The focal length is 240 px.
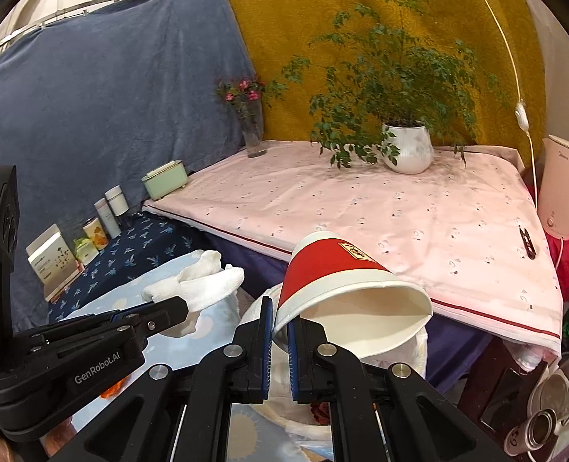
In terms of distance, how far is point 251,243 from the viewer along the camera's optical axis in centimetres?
50.2

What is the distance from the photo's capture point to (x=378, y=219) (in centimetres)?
44.6

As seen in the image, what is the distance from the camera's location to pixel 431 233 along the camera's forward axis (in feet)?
1.213

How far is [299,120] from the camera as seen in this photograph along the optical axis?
3.521 ft

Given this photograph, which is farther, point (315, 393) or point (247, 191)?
point (247, 191)

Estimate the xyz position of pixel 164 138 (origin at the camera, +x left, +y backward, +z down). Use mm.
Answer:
(570, -988, -455)

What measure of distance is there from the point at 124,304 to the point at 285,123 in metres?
1.058

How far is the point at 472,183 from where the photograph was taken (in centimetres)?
48.1

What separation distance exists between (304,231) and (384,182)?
28.9 centimetres

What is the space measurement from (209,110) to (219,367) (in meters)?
1.265

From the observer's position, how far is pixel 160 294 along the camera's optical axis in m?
0.157

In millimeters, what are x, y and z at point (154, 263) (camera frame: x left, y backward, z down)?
(472, -775, 114)

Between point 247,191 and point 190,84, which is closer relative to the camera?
point 247,191

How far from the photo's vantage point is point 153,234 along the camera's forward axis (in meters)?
0.817

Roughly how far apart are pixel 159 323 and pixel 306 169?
0.725 m

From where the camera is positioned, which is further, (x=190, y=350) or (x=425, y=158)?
(x=425, y=158)

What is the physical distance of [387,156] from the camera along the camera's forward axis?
59.1cm

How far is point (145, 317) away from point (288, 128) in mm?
1183

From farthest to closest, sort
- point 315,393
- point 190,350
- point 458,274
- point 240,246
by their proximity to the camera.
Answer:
point 240,246
point 190,350
point 458,274
point 315,393

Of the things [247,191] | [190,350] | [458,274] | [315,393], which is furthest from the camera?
[247,191]

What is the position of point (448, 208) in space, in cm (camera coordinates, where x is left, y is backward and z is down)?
(-34.8, -42.0, -5.2)

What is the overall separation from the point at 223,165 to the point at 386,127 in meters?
0.801

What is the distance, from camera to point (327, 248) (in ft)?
0.452
